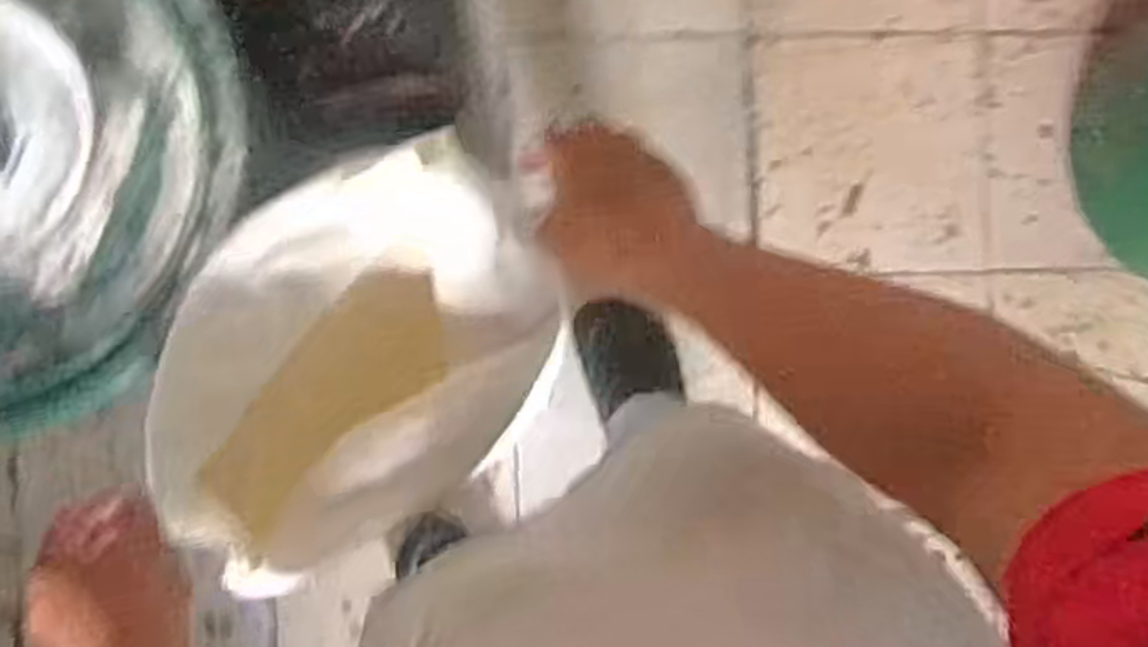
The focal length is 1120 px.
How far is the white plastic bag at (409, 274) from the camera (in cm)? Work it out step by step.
Edges: (156, 507), (536, 254)
Physical size: about 32.7 cm
Size in pixels = sqrt((536 - 156)^2 + (507 - 254)^2) = 457 px
Depth = focal length * physical size / size in pixels = 1120 * 32.7 / 457 = 80.1 cm
